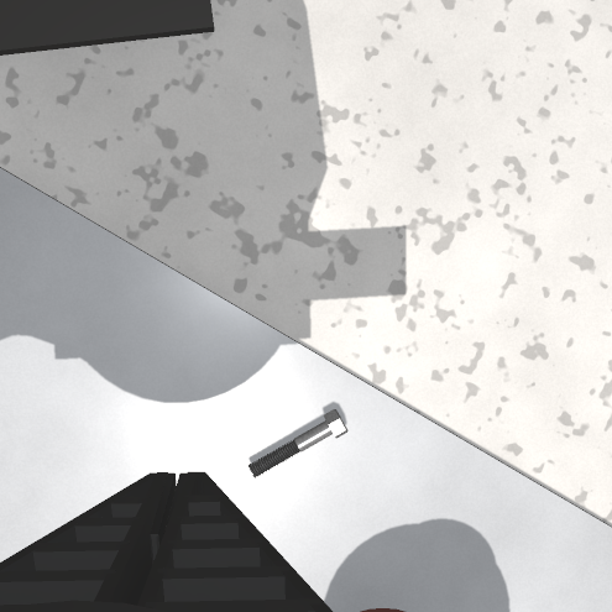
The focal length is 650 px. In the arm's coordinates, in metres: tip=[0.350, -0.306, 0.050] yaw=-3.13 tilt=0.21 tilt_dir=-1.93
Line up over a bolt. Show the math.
Bolt: pixel (301, 443)
Spot straight below the gripper: (198, 403)
Offset right in the image ≈ 0.033 m
Offset up in the image ≈ -0.012 m
Image right, in the arm's axes = (cos(yaw), sin(yaw)) = (cos(-3.13), sin(-3.13)) = (-1.000, -0.012)
Image up, in the arm's axes = (-sin(yaw), cos(yaw)) = (0.012, -1.000)
Move = offset right × image right + offset up × image up = 0.033 × (-1.000, -0.012) + (-0.012) × (0.012, -1.000) = (-0.033, 0.012) m
Goal = tip + move = (0.350, -0.306) + (-0.033, 0.012) = (0.317, -0.294) m
Length of the move = √((-0.033)² + 0.012²) = 0.035 m
Lined up before moving (within 0.02 m)? 0.035 ≥ 0.02, so no
